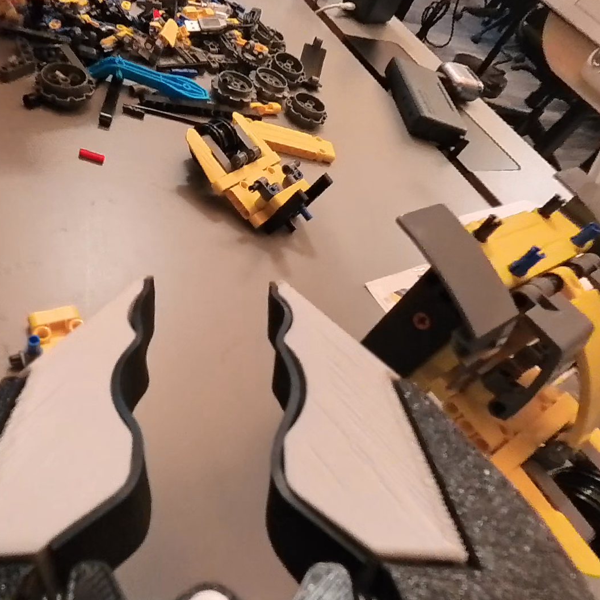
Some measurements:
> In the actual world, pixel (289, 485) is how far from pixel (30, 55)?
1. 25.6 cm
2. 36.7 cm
2
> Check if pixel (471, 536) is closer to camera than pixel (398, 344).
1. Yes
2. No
1
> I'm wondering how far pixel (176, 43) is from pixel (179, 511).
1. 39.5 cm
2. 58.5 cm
1
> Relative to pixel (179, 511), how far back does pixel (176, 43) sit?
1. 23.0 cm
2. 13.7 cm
1
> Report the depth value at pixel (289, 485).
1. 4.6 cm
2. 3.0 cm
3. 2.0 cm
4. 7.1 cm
4
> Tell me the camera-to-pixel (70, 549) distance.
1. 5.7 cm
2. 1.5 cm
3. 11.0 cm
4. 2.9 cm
1
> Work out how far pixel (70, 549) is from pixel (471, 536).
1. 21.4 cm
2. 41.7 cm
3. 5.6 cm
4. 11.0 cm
3
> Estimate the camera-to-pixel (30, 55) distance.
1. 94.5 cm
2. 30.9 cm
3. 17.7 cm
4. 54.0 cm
2
